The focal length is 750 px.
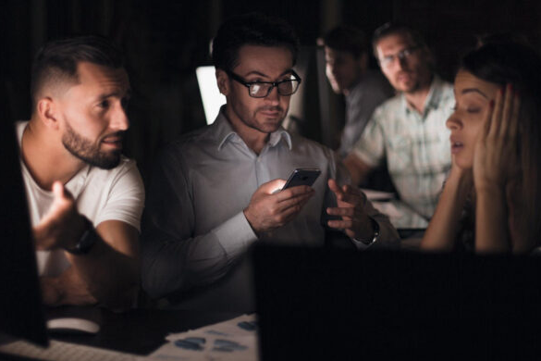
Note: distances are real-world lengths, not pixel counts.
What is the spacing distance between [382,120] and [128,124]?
1917 mm

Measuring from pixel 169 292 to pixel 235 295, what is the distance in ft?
0.62

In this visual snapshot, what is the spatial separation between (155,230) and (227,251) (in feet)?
0.71

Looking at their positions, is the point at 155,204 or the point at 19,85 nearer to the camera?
the point at 155,204

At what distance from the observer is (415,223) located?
3.30m

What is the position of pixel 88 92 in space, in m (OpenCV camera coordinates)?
(-0.47, -0.23, 1.92)

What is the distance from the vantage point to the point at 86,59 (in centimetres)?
193

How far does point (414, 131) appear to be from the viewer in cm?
349

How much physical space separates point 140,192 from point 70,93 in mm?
331

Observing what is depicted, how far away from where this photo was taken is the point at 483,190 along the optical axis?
2.12 metres

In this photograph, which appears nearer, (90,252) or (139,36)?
(90,252)

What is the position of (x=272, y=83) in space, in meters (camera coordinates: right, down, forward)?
(0.01, -0.27, 2.10)

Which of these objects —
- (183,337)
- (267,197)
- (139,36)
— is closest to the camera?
(183,337)

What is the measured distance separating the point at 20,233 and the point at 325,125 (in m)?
1.48

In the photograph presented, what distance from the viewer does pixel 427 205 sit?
11.0 feet

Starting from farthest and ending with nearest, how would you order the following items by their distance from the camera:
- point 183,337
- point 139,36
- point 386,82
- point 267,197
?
point 139,36
point 386,82
point 267,197
point 183,337

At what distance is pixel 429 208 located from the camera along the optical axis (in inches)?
132

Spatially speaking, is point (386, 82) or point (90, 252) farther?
point (386, 82)

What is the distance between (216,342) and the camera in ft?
4.83

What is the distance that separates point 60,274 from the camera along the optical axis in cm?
185

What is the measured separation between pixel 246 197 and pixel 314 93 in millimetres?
477

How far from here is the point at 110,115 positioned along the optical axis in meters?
1.93

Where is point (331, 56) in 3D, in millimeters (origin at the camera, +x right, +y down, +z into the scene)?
(377, -769, 4631)
